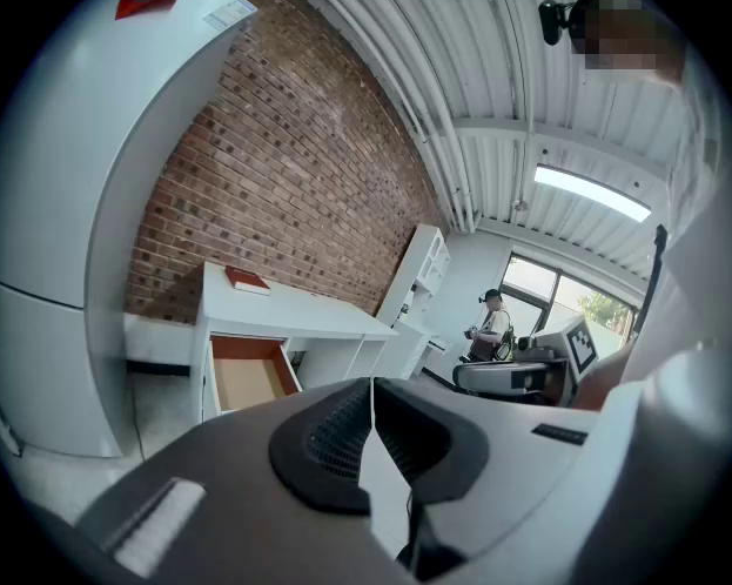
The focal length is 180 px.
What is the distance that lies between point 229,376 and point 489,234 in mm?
3644

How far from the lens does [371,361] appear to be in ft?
4.567

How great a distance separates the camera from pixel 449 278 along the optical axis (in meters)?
2.844

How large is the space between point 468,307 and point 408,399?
3022 millimetres

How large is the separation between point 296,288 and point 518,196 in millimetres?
2935

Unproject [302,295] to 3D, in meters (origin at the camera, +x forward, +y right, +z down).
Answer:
(1.150, -0.423, 0.020)

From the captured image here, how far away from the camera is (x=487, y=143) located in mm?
1377

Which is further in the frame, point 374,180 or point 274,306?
point 374,180

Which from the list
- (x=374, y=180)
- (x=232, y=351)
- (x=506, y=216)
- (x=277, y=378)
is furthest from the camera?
(x=506, y=216)

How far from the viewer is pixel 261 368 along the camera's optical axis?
2.148 ft

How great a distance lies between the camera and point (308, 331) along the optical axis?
686mm

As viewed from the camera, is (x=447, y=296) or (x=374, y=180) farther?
(x=447, y=296)

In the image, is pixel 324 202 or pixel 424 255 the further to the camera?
pixel 424 255

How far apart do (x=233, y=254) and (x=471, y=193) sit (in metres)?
3.014

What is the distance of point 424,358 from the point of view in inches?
102.52

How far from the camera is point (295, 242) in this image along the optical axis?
1.138 metres

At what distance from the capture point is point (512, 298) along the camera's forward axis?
252.0cm

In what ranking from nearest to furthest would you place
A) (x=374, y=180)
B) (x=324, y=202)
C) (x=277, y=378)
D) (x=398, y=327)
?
1. (x=277, y=378)
2. (x=324, y=202)
3. (x=374, y=180)
4. (x=398, y=327)

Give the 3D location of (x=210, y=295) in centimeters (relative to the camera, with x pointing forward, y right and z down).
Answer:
(50.1, -53.3, 1.2)

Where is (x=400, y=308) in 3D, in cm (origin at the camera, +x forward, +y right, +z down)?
(199.0, 38.7, 18.1)

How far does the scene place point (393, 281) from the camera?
2225 millimetres

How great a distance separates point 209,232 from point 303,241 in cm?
59.1

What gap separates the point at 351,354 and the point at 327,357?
0.786 ft
